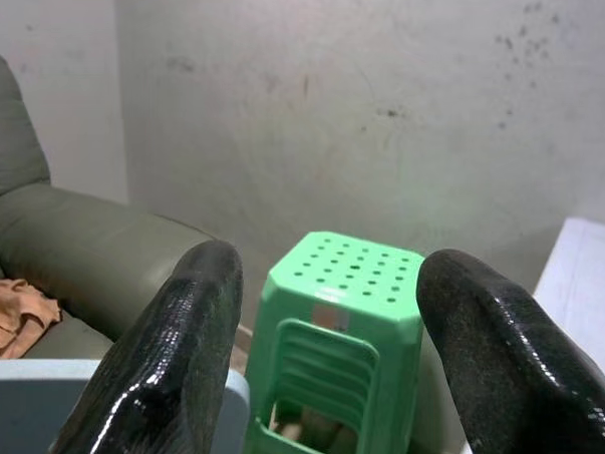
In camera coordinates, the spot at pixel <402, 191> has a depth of 87.3 cm.
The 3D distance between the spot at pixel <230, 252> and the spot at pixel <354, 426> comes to 68.2 cm.
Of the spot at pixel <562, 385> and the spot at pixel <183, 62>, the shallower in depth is the spot at pixel <562, 385>.
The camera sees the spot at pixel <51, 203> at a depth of 90.3 cm.
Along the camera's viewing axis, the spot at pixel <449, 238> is 84.3 cm out.
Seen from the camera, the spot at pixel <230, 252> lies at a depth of 9.8 cm.
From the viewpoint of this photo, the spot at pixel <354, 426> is 68.5 cm away.
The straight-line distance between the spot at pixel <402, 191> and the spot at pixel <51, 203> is 77.4 cm.
